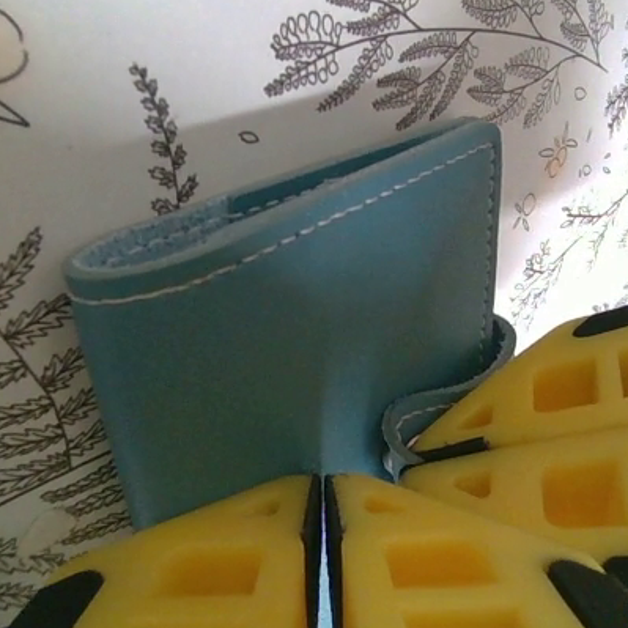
Prompt: What's the left-right and up-down distance between where the gripper is pointing and the card holder at pixel (257,320)? Use meters.
Response: 0.009 m left; 0.034 m up

Prompt: Let me know the depth of the card holder at pixel (257,320). Use meters.
Response: 0.075 m

